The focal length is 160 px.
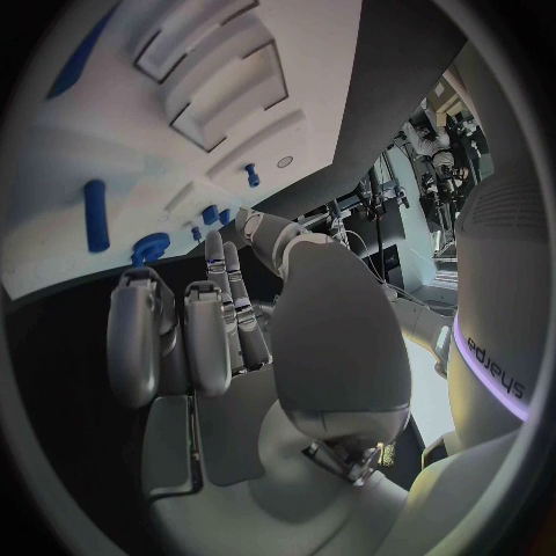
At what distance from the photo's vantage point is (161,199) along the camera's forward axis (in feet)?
0.455

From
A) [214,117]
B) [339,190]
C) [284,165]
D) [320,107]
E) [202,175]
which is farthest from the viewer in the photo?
[339,190]

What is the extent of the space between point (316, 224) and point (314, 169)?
1464mm

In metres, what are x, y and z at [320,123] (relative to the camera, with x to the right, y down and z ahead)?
(0.053, -0.140, 0.139)

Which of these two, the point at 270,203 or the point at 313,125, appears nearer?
the point at 313,125

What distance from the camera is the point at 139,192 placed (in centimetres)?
10.8

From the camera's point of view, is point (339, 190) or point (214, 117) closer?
point (214, 117)

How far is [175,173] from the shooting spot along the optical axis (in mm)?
118

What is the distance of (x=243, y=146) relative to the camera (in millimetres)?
131

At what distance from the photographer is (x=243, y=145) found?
13.0 cm

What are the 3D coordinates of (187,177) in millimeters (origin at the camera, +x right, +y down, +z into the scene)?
(-89, -82, 133)

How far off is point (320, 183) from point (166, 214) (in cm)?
34.3

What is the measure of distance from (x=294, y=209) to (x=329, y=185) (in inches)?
5.17

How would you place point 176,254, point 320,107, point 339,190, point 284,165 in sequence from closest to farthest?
point 320,107 → point 284,165 → point 176,254 → point 339,190

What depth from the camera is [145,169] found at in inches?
3.60

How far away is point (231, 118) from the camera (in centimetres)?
8.1

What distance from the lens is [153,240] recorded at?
7.48 inches

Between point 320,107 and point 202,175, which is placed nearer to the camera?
point 320,107

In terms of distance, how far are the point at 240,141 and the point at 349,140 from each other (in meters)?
0.192

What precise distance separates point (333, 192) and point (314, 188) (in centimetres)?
16.4

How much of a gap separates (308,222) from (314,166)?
1.402 metres

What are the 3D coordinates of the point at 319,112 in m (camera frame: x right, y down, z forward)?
(0.046, -0.135, 0.122)

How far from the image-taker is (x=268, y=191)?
0.263 metres
